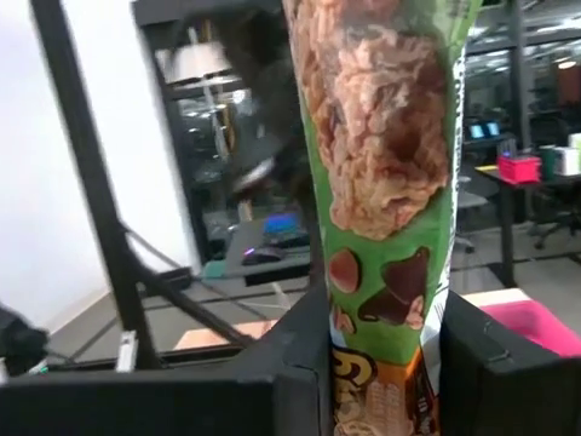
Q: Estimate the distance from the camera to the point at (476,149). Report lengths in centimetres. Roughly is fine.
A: 316 cm
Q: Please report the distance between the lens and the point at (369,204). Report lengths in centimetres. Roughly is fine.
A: 6 cm
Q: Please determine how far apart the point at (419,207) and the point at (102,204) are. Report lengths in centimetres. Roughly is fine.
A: 71 cm
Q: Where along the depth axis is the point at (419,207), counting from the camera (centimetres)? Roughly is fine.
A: 6 cm
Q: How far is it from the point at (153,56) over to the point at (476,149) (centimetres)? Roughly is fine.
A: 295 cm
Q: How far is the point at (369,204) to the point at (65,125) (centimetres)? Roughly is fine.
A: 70 cm
